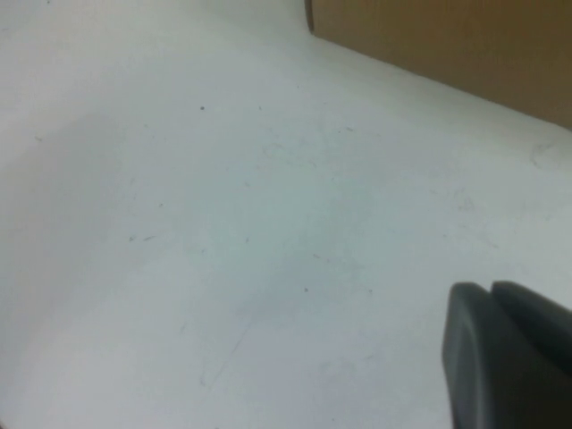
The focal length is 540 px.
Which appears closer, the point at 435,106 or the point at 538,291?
the point at 538,291

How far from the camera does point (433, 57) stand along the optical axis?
0.392 m

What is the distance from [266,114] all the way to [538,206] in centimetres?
20.2

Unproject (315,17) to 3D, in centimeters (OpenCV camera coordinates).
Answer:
(3.0, -16.5, 43.8)

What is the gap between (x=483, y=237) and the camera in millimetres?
328

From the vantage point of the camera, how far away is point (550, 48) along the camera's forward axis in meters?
0.329

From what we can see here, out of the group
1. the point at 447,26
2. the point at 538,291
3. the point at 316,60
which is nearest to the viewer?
the point at 538,291

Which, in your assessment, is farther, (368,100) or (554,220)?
(368,100)

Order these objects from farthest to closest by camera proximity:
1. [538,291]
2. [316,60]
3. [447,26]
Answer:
[316,60] > [447,26] > [538,291]

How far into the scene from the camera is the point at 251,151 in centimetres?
39.6

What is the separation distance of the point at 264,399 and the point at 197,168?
17.9cm

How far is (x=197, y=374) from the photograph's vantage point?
0.993 ft

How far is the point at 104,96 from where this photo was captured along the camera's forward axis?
458 mm

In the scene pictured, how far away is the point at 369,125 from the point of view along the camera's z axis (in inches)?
15.51

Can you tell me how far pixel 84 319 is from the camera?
0.335 meters

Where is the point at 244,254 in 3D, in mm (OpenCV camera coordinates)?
(-22, 22, 345)

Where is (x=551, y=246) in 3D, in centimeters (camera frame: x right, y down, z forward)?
(16.1, 1.5, 31.9)

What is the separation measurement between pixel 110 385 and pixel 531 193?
27.9 cm

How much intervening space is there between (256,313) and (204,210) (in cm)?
8.9

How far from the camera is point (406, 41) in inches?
15.61

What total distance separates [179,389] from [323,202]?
14.9 centimetres

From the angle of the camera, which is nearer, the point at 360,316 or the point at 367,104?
the point at 360,316

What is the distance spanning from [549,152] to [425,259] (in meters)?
0.117
